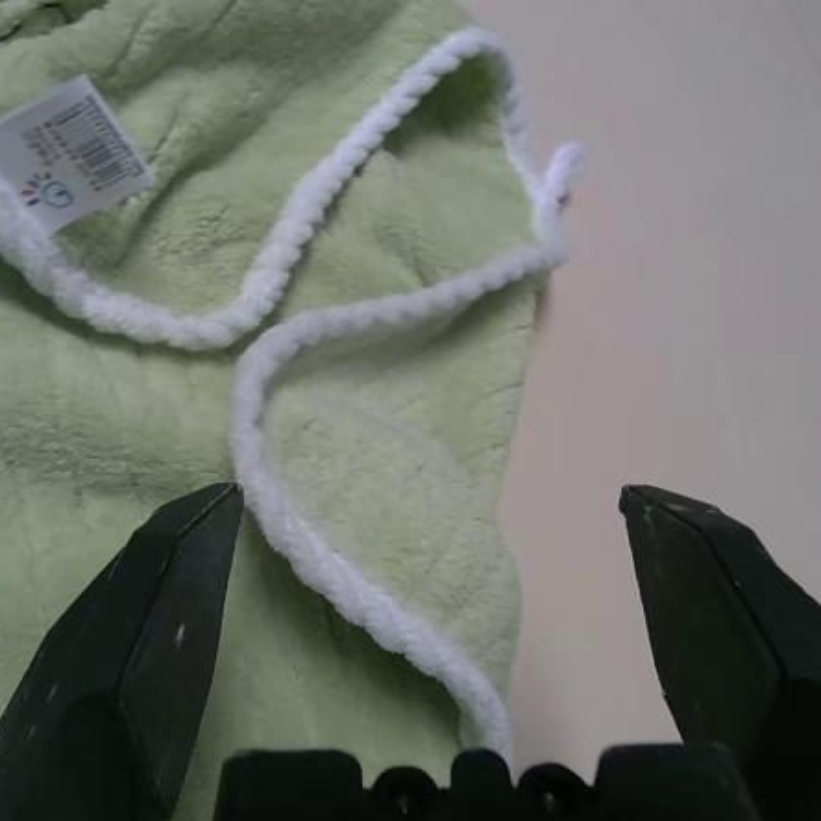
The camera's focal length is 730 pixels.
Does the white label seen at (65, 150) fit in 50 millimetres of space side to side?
Yes.
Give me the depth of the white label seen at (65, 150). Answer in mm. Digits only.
142
